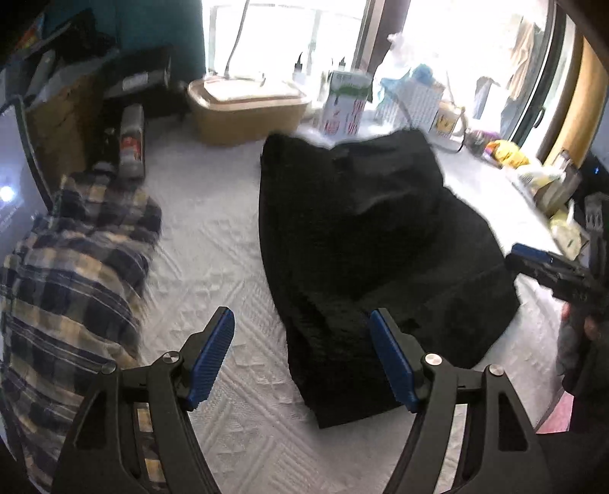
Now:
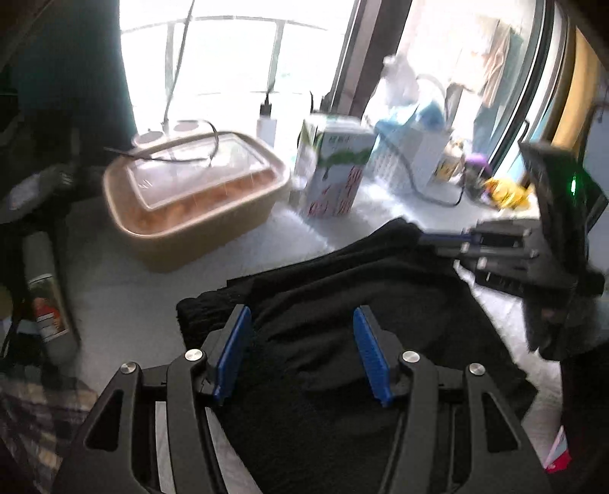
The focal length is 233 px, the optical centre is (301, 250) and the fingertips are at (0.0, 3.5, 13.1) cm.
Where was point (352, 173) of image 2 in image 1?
[356, 104]
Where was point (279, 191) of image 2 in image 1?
[305, 106]
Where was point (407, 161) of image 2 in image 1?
[405, 106]
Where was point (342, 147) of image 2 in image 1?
[346, 83]
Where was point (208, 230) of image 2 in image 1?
[254, 118]
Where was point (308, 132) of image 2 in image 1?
[325, 75]
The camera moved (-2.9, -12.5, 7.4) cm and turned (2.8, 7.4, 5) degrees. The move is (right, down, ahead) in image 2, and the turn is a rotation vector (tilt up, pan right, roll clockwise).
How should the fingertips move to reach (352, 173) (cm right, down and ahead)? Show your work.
Same point in image 1: (356, 104)
Lens distortion: too large to triangulate
Estimated depth ≈ 23.0 cm
Right of the camera ≈ 5.3 cm
Down from the camera ≈ -8.0 cm
Offset = (right, down, depth) − fingertips = (5.3, -8.0, 23.0) − (0.0, 3.5, 13.1) = (5.3, -11.5, 9.9) cm
Between the fingers? no
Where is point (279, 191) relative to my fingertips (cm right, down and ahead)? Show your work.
Same point in image 1: (305, 106)
Lens distortion: too large to triangulate
Estimated depth ≈ 19.8 cm
Right of the camera ≈ -1.9 cm
Down from the camera ≈ -5.2 cm
Offset = (right, down, depth) − fingertips = (-1.9, -5.2, 19.8) − (0.0, 3.5, 13.1) = (-1.9, -8.7, 6.7) cm
Between the fingers? no
